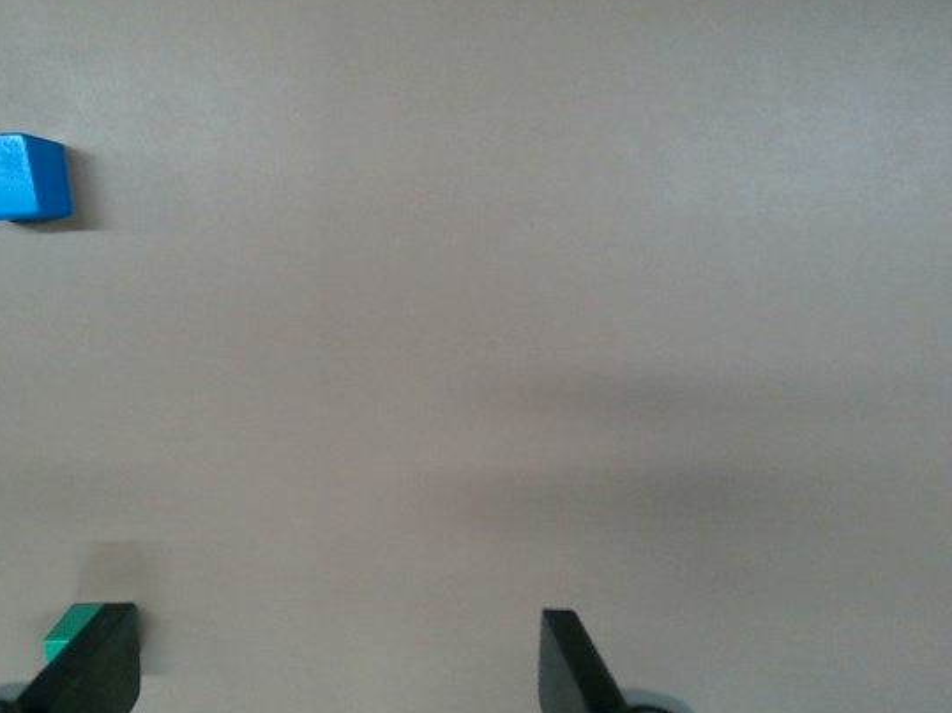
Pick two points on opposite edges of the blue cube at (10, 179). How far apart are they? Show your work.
Physical span ≈ 5.2 cm
Edges: (7, 133), (13, 219)
Apparent span = √((13 − 7)² + (219 − 133)²) = 86 px
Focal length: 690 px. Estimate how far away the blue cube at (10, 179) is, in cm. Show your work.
Depth = focal length × physical span / apparent span = 690 × 5.2 / 86 = 41.7 cm
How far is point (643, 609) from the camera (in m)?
0.545
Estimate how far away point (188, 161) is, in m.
0.464
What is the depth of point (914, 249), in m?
0.483
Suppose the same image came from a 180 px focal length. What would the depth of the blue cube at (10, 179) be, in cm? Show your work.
Depth = focal length × physical span / apparent span = 180 × 5.2 / 86 = 10.9 cm
